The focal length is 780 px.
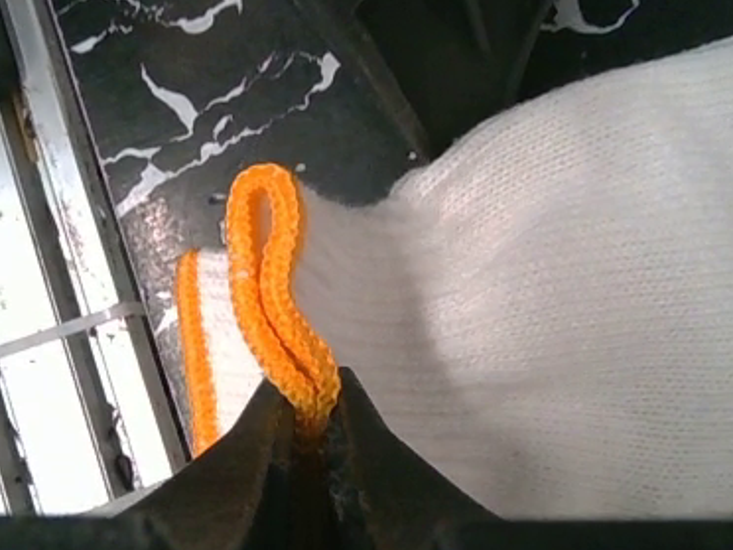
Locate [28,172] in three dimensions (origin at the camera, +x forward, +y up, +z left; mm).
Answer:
(212, 29, 95)

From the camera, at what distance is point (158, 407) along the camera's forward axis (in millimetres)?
204

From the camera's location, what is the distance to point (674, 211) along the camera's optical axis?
0.603ft

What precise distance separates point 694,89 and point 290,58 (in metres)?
0.100

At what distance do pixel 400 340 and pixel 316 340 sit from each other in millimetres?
56

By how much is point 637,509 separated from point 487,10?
120mm

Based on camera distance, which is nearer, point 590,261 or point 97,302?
point 590,261

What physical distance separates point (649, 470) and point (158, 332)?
128 millimetres

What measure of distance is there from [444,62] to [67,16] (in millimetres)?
119

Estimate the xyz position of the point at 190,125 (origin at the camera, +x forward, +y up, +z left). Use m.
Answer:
(0.207, 0.040, 0.048)

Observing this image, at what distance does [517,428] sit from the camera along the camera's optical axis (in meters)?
0.189

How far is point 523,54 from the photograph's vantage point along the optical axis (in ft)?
0.554

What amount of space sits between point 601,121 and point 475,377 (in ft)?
0.222

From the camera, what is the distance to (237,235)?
0.459ft

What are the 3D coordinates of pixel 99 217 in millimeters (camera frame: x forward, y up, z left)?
(210, 16, 74)

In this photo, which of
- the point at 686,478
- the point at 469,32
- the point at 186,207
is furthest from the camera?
the point at 186,207

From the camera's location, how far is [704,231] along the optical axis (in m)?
0.183

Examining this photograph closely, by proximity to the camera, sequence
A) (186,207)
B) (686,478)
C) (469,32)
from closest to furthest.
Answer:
(469,32) → (686,478) → (186,207)

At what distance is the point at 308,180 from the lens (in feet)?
0.664

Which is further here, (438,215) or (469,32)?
(438,215)

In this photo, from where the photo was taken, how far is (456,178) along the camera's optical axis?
0.614 feet

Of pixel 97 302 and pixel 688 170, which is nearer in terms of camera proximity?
pixel 688 170

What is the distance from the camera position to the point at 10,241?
211 millimetres
